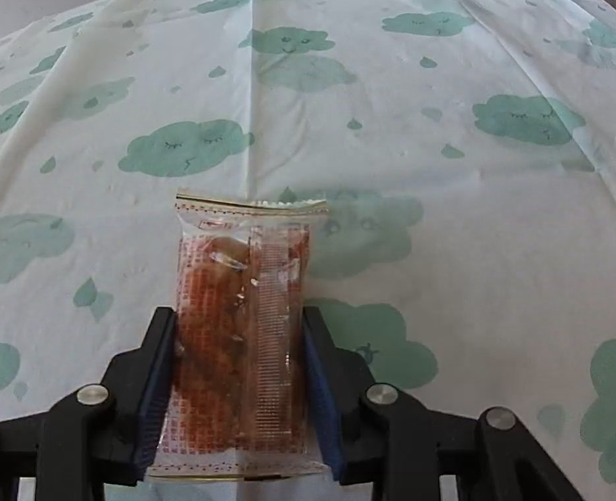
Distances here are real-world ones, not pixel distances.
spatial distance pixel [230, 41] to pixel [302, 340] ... 24 cm.
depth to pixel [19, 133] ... 22 cm.
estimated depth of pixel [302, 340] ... 11 cm.
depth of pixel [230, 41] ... 26 cm.
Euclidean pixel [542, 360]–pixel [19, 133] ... 31 cm.
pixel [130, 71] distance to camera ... 25 cm.
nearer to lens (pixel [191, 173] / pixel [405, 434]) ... Pixel [405, 434].
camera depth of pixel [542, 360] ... 12 cm.
